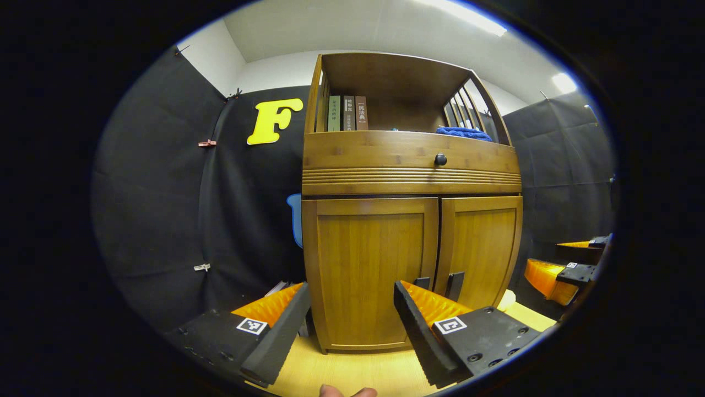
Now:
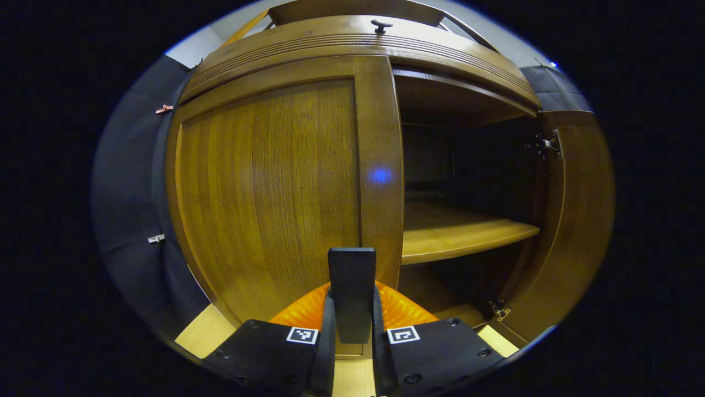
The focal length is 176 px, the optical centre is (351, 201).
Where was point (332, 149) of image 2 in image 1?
[415, 244]
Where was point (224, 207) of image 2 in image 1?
[359, 267]
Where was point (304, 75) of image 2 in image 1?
[404, 208]
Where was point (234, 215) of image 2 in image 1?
[366, 270]
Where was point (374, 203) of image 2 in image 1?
[428, 264]
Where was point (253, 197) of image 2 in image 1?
[378, 263]
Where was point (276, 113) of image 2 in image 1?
[392, 227]
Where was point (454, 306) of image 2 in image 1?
hidden
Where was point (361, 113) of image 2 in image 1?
[427, 230]
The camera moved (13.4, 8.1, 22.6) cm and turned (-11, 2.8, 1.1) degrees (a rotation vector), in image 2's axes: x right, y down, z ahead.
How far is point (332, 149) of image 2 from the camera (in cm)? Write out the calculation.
Match in image 1: (415, 244)
Lens distortion: too large to triangulate
Depth ≈ 13.9 cm
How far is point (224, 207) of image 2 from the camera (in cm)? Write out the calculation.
Match in image 1: (359, 267)
Lens distortion: too large to triangulate
Depth ≈ 14.8 cm
